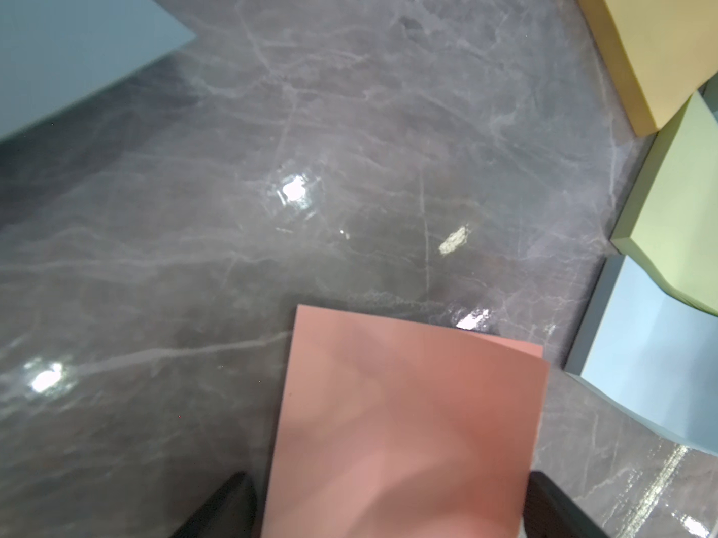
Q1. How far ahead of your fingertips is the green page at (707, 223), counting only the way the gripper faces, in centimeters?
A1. 9.1

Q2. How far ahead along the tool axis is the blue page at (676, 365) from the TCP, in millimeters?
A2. 58

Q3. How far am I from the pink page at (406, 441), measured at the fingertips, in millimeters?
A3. 14

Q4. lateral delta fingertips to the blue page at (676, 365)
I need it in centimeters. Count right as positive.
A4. +12.5

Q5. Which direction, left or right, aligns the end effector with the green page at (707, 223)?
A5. right

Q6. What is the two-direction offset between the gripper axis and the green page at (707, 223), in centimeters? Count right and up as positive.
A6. [+14.6, +4.6]

